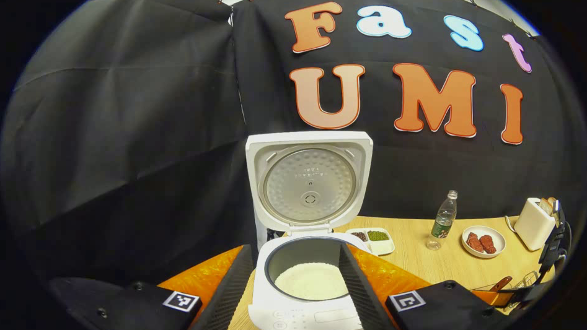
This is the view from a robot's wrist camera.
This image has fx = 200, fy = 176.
Query: the depth at the spot at pixel (189, 257)? I need it in centimeters.
Result: 68.8
Query: Order the spot at pixel (281, 299) and the spot at pixel (294, 107) by distance to the camera: which is closest?
Result: spot at pixel (281, 299)
Query: Which one is closer up, the spot at pixel (388, 302) or the spot at pixel (172, 219)?
Result: spot at pixel (388, 302)
Query: In this picture, how far from the camera is the spot at pixel (171, 114)? I need it in centimeters.
Result: 58.3
Query: Does the spot at pixel (176, 111) sit beyond the 80cm mark from the camera? Answer yes or no.
Result: no
Query: distance the spot at pixel (176, 111) and the spot at pixel (172, 219)
I need it in centimeters.
Result: 45.3
